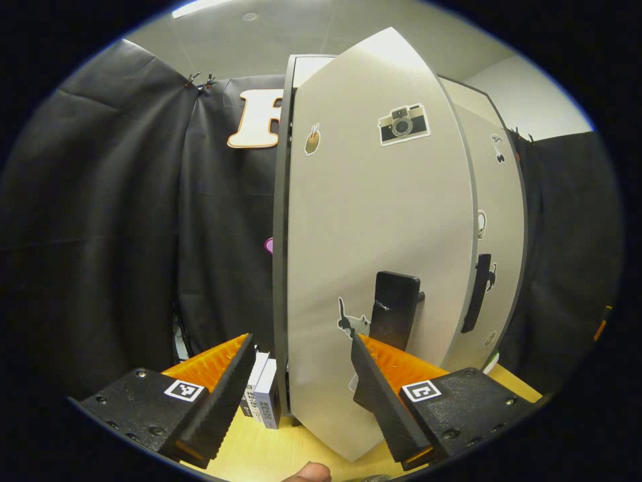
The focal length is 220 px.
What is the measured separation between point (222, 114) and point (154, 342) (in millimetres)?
897

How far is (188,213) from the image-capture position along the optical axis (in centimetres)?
58.3

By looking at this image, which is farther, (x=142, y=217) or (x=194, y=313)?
(x=194, y=313)

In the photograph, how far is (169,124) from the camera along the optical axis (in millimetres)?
470

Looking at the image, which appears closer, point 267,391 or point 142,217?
point 267,391

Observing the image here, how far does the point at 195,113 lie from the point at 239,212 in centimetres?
51.5

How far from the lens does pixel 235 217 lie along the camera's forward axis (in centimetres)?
61.9

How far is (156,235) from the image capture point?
1.587 feet

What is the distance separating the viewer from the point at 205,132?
23.28 inches

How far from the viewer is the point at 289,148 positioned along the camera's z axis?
302 mm

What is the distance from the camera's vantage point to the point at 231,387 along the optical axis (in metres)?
0.075

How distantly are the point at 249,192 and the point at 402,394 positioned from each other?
2.142ft

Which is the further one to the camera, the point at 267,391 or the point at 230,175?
the point at 230,175

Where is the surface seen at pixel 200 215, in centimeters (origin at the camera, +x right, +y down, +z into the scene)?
(-38.1, -9.3, 60.2)

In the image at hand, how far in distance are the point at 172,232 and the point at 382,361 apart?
26.78 inches

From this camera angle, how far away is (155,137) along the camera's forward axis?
42.6 centimetres

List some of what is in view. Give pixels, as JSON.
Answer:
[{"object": "table", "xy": [279, 448]}]

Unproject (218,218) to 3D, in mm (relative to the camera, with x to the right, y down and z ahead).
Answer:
(-320, -81, 612)
